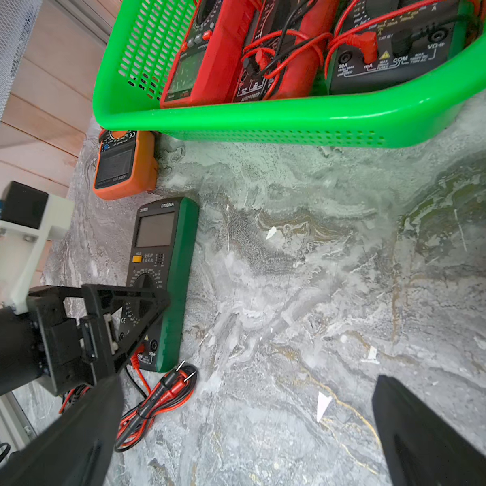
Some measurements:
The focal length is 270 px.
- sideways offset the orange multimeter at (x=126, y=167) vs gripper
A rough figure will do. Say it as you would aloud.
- Left: sixteen centimetres.
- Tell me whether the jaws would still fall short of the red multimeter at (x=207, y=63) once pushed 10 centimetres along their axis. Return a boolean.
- True
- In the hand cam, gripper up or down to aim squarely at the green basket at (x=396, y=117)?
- Up.
